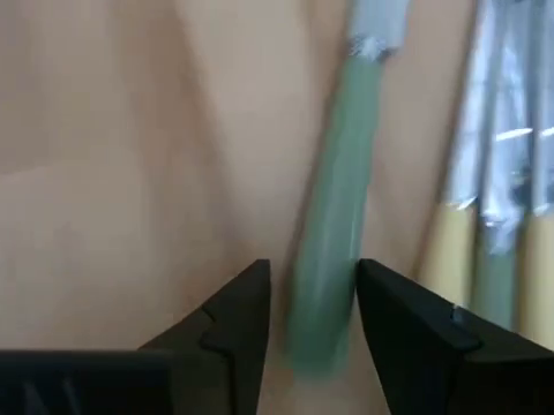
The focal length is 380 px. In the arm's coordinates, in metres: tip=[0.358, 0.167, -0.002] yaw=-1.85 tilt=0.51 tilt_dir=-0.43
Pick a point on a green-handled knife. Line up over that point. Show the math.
Green-handled knife: at (335, 231)
Going straight down, the gripper lands at: (311, 272)
Offset right in the picture ≈ 0.007 m
Offset up in the picture ≈ 0.012 m
Picture right, in the arm's axes = (cos(yaw), sin(yaw)) = (cos(-1.85), sin(-1.85)) = (-0.276, -0.961)
Picture up, in the arm's axes = (-sin(yaw), cos(yaw)) = (0.961, -0.276)
Move = offset right × picture right + offset up × picture up = 0.007 × (-0.276, -0.961) + 0.012 × (0.961, -0.276) = (0.010, -0.010) m
Goal = tip + move = (0.358, 0.167) + (0.010, -0.010) = (0.368, 0.157) m
Length of the move = √(0.010² + (-0.010)²) = 0.014 m
Lined up to begin with (within 0.02 m)? 0.014 < 0.02, so yes
